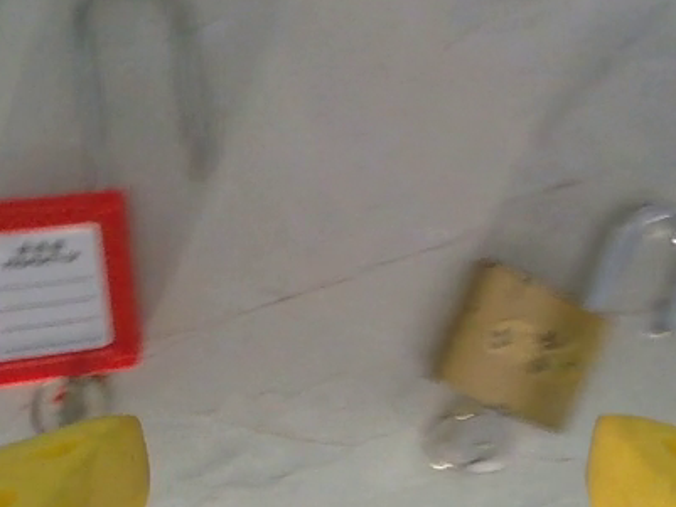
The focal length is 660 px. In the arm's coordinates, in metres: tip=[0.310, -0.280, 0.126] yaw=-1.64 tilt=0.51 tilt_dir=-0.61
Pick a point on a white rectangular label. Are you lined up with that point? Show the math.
White rectangular label: at (41, 275)
Spot straight below the gripper: (266, 317)
Error right in the picture ≈ -0.056 m
Error up in the picture ≈ 0.016 m
Picture right, in the arm's axes = (cos(yaw), sin(yaw)) = (cos(-1.64), sin(-1.64)) = (-0.069, -0.998)
Picture up, in the arm's axes = (-sin(yaw), cos(yaw)) = (0.998, -0.069)
Move = error right * picture right + error up * picture up = -0.056 * (-0.069, -0.998) + 0.016 * (0.998, -0.069) = (0.020, 0.055) m
New position = tip + move = (0.310, -0.280) + (0.020, 0.055) = (0.330, -0.225) m
Length of the move = sqrt(0.020^2 + 0.055^2) = 0.059 m
Lined up (within 0.02 m)? 0.059 >= 0.02, so no
